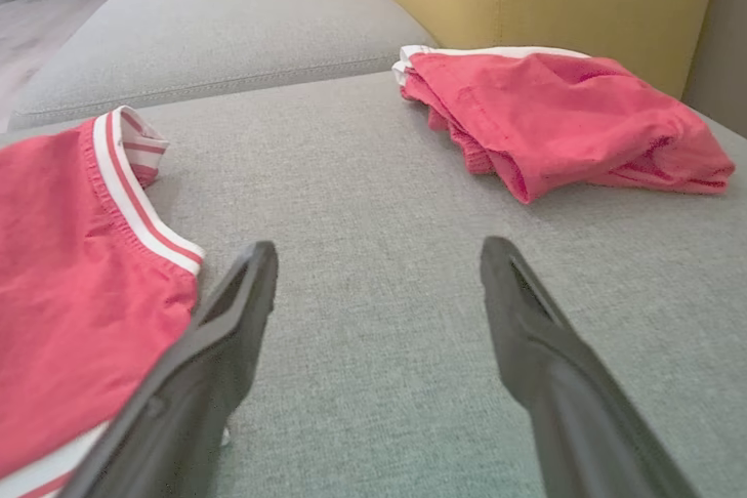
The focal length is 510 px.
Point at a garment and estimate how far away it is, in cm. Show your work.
Position in the image: (555, 119)
Edges: (427, 124), (706, 126)
Span in the image = √((706 - 427)² + (126 - 124)²) = 279 px
True span ≈ 14.9 cm
Distance = focal length · true span / span in the image = 510 · 14.9 / 279 = 27.2 cm
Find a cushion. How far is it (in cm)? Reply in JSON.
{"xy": [245, 11], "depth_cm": 72.4}
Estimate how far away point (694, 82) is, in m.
0.674
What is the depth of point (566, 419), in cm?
7.0
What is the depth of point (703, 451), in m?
0.159
